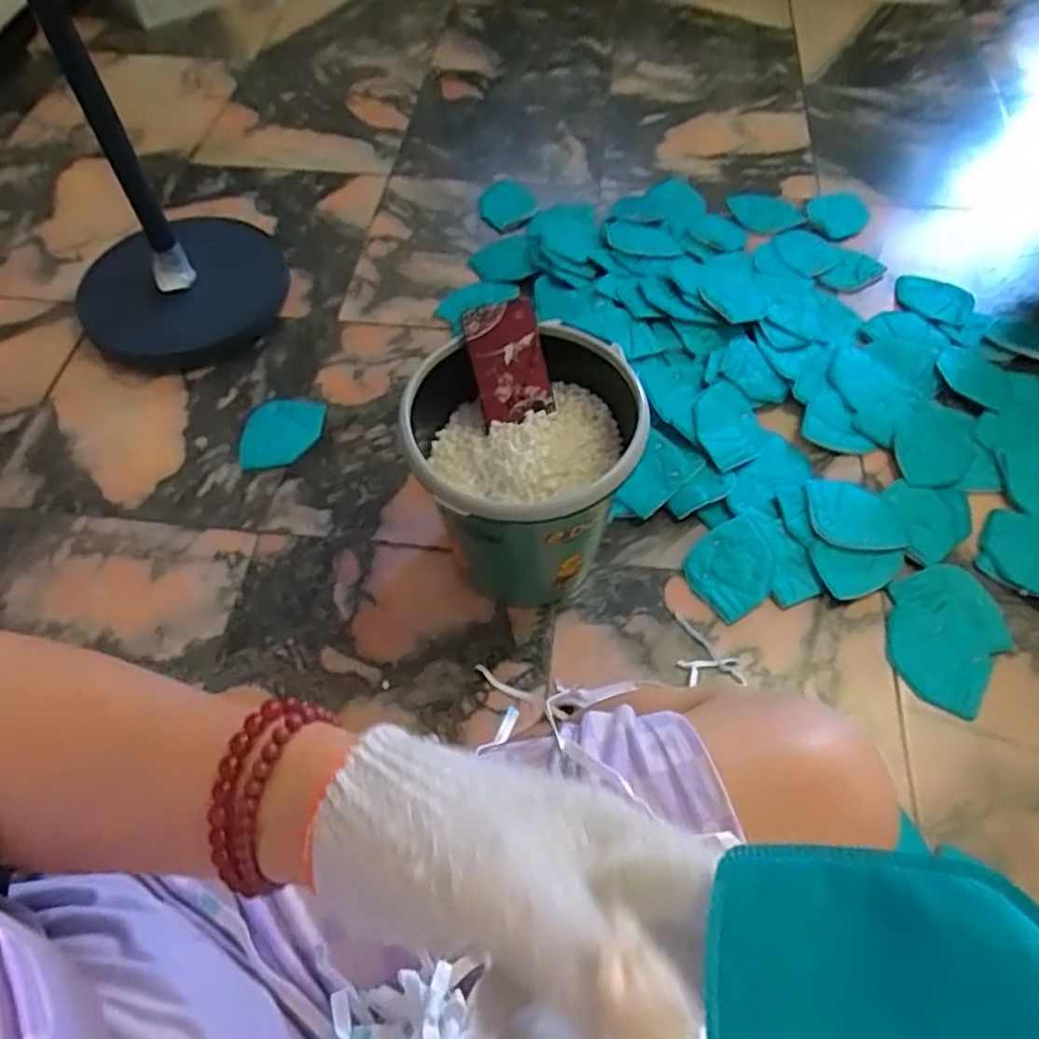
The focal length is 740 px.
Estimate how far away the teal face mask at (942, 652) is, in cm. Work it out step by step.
Edges: (951, 564), (952, 714)
Physical span ≈ 17.8 cm
Span in pixels = √((952 - 951)² + (714 - 564)²) = 150 px
Distance = focal length × physical span / span in pixels = 740 × 17.8 / 150 = 87.8 cm
